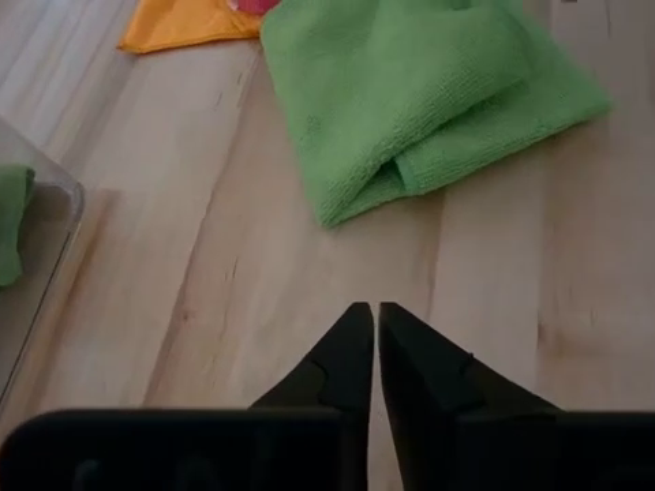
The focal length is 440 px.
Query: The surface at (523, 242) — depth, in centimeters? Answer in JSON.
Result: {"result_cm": 21.1}
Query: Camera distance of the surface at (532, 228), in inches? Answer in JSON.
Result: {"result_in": 8.4}
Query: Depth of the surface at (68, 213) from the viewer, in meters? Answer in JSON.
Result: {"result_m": 0.308}
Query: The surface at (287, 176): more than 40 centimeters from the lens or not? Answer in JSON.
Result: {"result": false}
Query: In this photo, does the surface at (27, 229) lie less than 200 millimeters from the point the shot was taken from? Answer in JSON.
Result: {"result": false}
